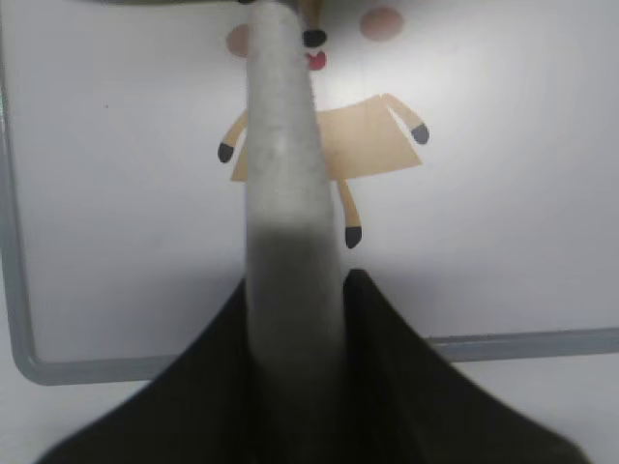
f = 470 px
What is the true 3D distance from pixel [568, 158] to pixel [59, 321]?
172 mm.
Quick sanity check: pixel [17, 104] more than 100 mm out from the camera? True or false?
True.
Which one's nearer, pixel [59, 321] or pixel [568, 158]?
Pixel [568, 158].
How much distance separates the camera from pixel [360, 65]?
146 mm.
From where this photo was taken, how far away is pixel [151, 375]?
162 mm.
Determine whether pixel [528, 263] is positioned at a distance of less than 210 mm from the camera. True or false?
True.
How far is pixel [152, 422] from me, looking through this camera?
63 mm.
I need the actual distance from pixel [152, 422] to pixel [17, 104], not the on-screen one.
141 mm.
